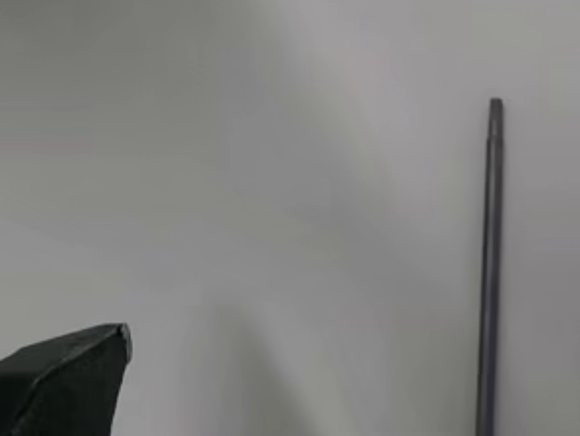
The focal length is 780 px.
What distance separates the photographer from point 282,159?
15.1cm

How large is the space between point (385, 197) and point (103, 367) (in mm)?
72

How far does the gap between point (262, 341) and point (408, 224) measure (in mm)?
35

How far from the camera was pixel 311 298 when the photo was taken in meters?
0.14

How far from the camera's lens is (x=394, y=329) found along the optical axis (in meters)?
0.14

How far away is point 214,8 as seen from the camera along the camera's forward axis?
0.527 ft

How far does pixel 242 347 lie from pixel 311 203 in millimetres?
30

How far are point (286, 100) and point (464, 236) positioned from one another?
4.3cm

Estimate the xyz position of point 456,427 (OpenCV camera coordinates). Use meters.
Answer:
(0.030, 0.038, 0.137)

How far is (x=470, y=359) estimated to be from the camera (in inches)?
5.50

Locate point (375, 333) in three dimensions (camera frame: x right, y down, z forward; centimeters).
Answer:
(1.6, 2.1, 14.2)

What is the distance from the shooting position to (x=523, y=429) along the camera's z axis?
13.5 centimetres

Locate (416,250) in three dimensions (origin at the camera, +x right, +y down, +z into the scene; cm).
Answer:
(2.4, 0.6, 14.5)

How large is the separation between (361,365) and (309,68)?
59mm

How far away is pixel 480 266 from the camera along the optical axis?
14.3 cm

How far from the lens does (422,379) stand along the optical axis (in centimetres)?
14.0

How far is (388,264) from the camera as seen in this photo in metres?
0.14

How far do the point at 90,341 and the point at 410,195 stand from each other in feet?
0.25
